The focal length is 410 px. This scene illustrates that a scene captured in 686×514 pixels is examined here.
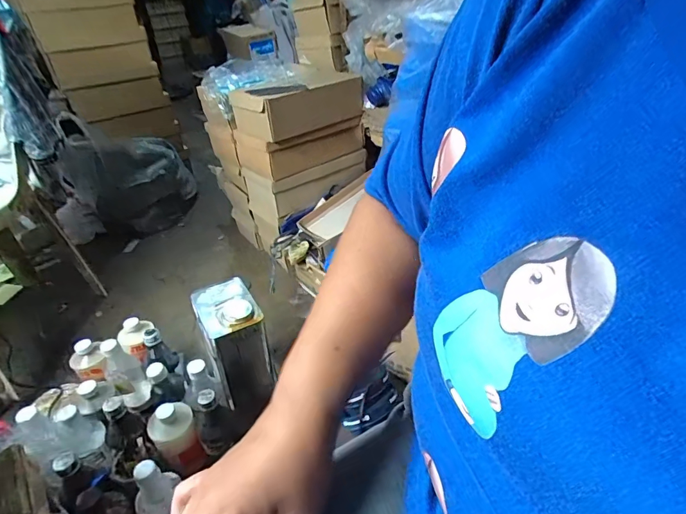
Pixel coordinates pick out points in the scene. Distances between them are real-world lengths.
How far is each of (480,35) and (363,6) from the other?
1016 millimetres

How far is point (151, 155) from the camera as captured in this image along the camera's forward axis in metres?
1.462

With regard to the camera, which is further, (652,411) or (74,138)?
(74,138)

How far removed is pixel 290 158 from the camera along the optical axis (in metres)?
1.060

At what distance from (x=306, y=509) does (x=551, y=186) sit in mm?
226

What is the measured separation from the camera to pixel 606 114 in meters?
0.155

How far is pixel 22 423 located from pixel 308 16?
1121 millimetres

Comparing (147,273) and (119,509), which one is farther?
(147,273)

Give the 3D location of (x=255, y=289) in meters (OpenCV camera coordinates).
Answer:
(-0.250, 0.093, 1.180)

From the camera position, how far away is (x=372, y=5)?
970 millimetres

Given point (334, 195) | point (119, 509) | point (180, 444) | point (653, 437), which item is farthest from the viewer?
point (334, 195)

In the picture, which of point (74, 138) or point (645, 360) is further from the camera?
point (74, 138)

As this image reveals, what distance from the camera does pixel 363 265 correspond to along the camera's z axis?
0.321 metres

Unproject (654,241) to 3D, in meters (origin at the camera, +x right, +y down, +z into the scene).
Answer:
(0.104, -0.005, 0.138)

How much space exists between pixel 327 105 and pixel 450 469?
99.9 centimetres

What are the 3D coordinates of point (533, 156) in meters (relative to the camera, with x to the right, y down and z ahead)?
(0.079, -0.042, 0.172)

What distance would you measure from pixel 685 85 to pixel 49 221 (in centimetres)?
126.0

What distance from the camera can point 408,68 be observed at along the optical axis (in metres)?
0.736

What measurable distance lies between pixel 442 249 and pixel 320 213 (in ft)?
3.140

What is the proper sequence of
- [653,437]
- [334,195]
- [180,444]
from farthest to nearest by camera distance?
1. [334,195]
2. [180,444]
3. [653,437]

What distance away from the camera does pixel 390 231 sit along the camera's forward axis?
13.11 inches

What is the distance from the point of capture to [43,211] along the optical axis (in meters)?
1.020

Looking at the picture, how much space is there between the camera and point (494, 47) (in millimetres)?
189
